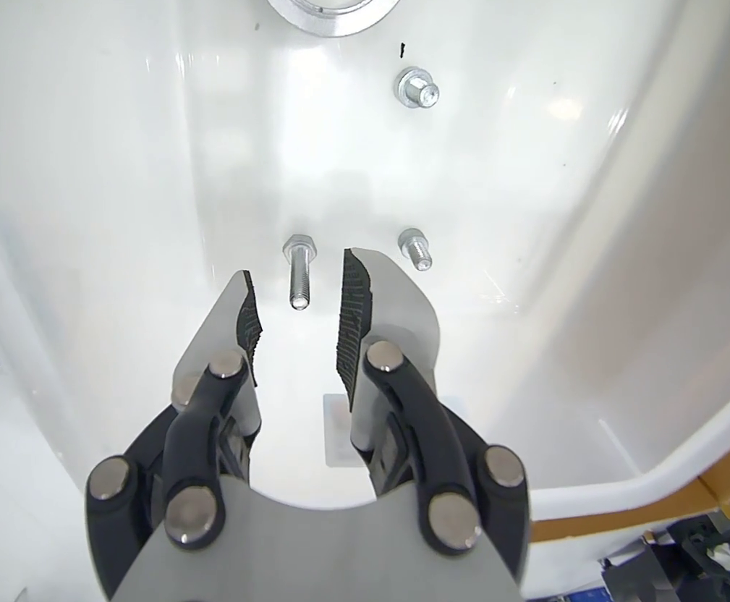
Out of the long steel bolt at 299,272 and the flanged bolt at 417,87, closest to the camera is the flanged bolt.
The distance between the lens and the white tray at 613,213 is 172 millimeters.
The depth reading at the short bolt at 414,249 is 155 millimeters.
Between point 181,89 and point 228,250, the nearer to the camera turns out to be point 181,89.
